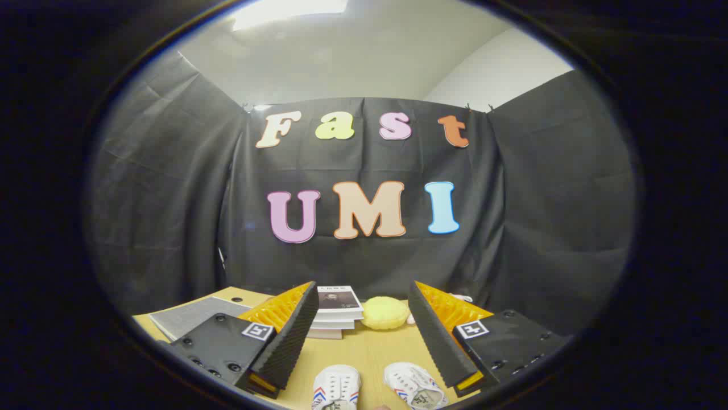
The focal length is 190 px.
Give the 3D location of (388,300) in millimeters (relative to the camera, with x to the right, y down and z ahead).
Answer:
(66, 345, 568)

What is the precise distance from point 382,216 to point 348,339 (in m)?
0.675

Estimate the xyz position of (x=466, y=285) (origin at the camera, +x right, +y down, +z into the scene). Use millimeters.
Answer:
(553, 472, 881)

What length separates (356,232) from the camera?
94.5 centimetres

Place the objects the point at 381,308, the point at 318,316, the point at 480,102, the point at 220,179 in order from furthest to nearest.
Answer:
the point at 480,102, the point at 220,179, the point at 381,308, the point at 318,316

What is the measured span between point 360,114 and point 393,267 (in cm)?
104.4

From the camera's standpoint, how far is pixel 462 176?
96.8 centimetres

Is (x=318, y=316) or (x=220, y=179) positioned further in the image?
(x=220, y=179)

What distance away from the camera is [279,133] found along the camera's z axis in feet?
3.300

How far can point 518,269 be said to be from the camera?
73.2 cm

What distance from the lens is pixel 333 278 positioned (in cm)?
92.5

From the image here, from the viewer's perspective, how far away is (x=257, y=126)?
1.000 meters

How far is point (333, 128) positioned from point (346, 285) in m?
1.028

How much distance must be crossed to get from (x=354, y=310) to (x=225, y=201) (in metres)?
1.029

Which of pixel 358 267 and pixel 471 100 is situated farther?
pixel 471 100

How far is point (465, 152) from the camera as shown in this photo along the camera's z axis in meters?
0.991

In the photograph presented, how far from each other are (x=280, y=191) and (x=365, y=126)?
665mm

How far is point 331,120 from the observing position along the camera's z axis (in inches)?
40.07

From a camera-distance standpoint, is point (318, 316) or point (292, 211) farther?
point (292, 211)

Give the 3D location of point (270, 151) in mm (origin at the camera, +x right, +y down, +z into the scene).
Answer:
(-610, -432, 989)

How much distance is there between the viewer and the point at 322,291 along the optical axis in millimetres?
636

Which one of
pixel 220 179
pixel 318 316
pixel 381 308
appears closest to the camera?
pixel 318 316

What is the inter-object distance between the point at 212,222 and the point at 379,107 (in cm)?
131.7
